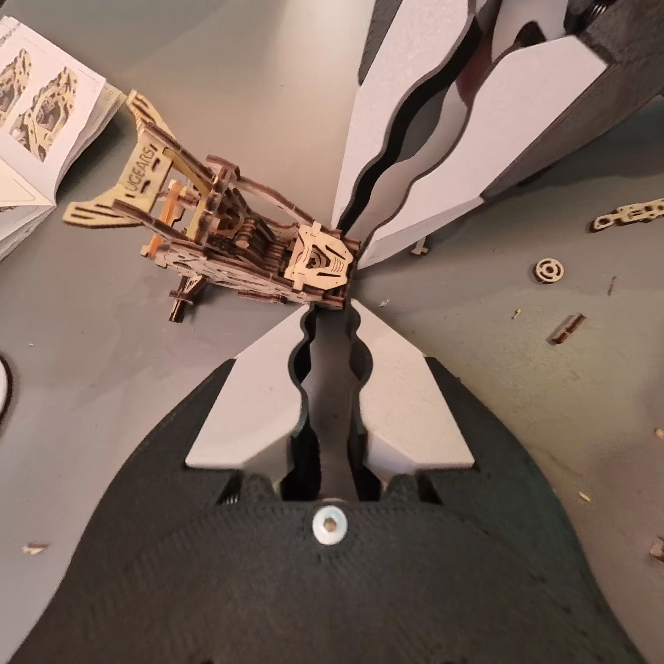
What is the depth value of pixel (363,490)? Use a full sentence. The range from the camera to pixel (363,490) is 13 cm.
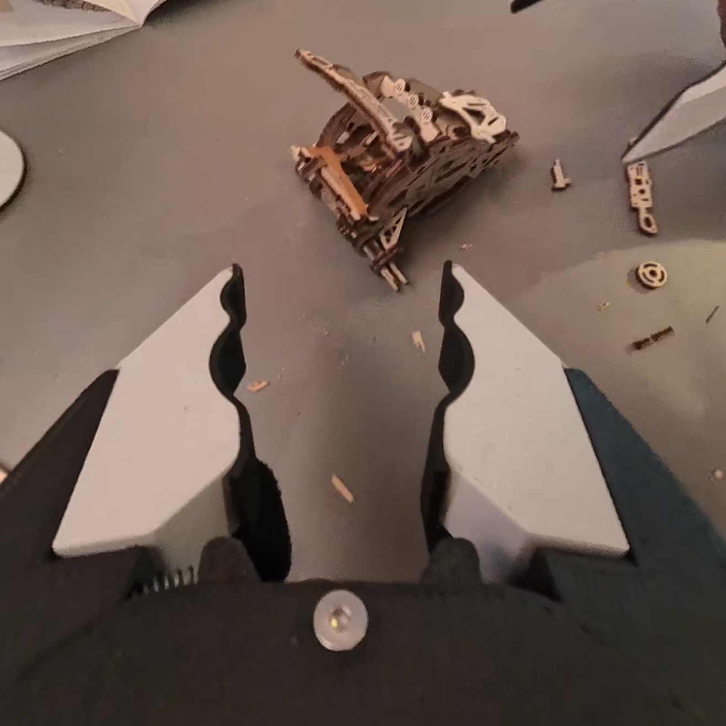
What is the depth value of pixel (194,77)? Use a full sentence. The range from the camera to pixel (194,77) is 22 cm.
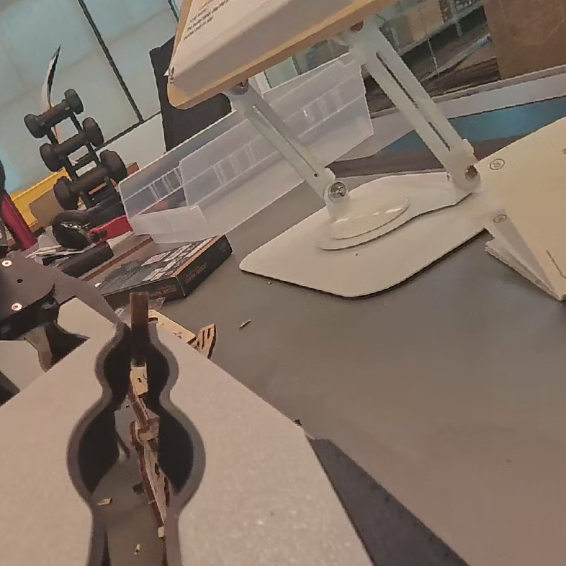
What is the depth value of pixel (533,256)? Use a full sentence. The range from the camera to pixel (533,256) is 34 cm.
